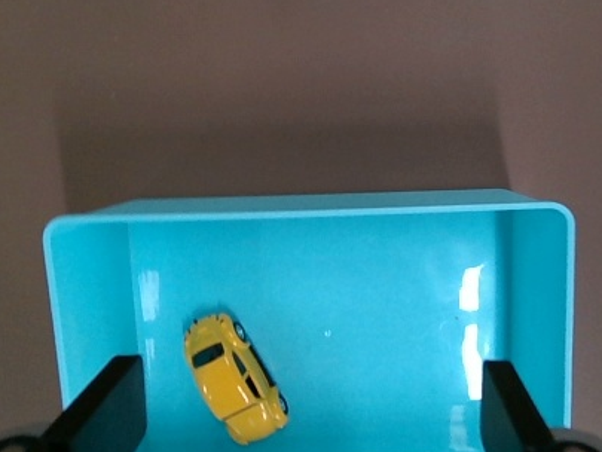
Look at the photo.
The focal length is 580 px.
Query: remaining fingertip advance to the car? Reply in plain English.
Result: The car lies ahead of the gripper tips, along the gripper axis, by 9.8 inches.
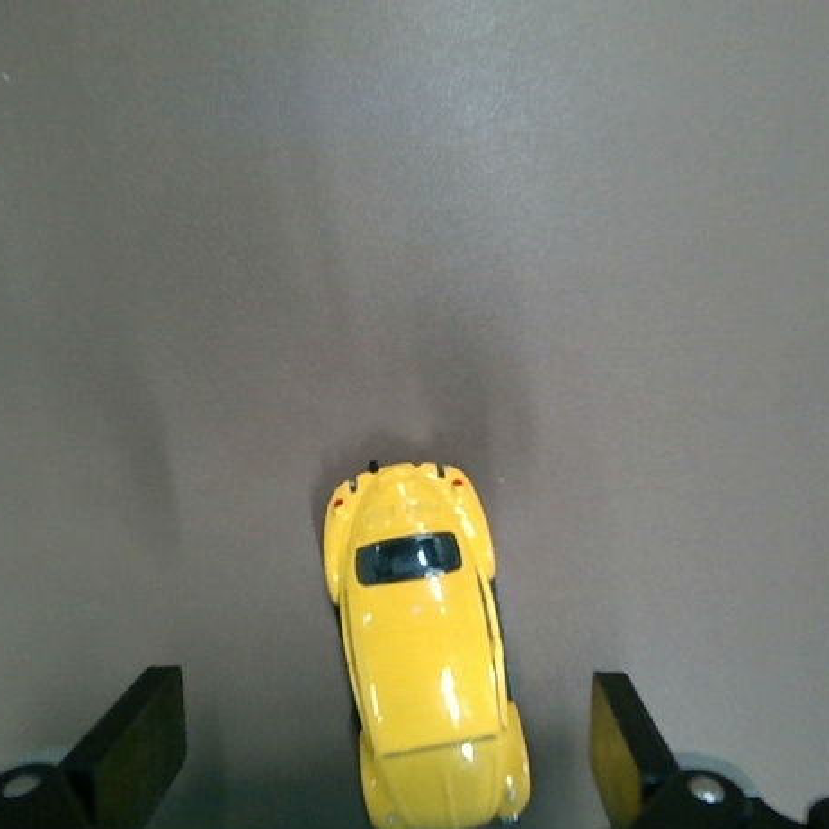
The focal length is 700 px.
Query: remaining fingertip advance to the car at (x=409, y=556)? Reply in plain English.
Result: The car lies ahead of the gripper tips, along the gripper axis, by 0.6 inches.
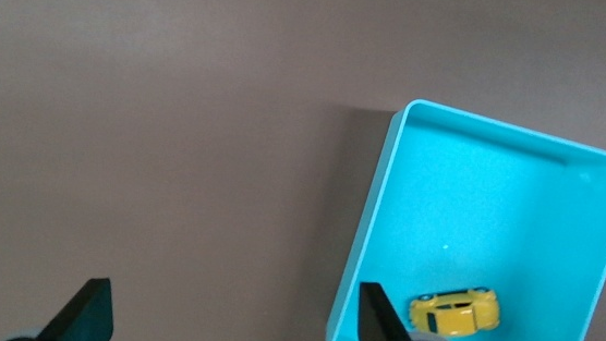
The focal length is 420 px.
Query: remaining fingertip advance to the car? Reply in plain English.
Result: The car lies ahead of the gripper tips, along the gripper axis, by 12.4 inches.
